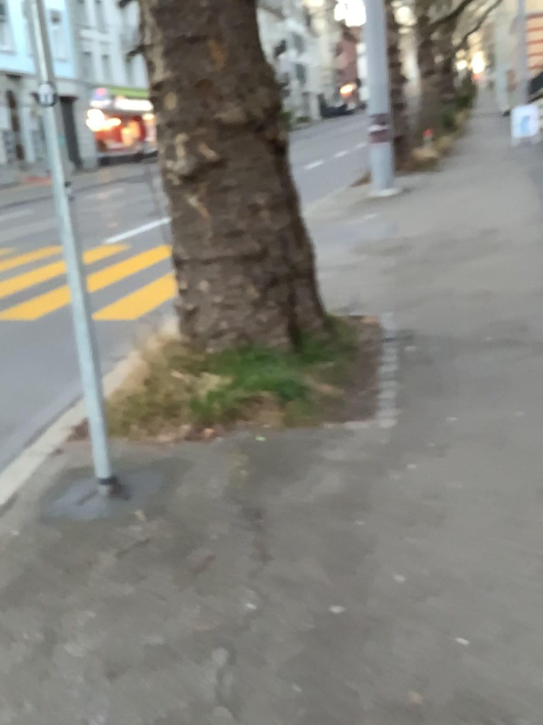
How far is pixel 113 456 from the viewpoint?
429 centimetres

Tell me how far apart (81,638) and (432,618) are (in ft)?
3.64

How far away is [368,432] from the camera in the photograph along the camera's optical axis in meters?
4.23

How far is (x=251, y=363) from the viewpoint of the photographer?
15.1 ft

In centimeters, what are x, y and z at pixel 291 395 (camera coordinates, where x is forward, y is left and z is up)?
(461, -11, -17)

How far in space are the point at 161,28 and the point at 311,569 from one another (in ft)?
10.1

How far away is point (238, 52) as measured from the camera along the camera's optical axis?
4775 mm

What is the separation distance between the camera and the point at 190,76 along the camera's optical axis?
4.73 meters

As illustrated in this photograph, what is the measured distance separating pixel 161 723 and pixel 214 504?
4.33ft

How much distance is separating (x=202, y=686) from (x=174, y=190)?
3088 mm

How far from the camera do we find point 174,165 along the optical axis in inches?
192

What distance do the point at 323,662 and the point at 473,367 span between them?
2.65m

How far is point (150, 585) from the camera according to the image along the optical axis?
3.08 m

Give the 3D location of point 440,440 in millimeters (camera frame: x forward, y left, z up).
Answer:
(3986, -775, -355)

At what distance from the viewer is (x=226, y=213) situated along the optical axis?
4.93 meters

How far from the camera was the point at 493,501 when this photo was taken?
3318mm

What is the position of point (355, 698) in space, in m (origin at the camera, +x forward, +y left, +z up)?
(2.35, -0.22, -0.89)
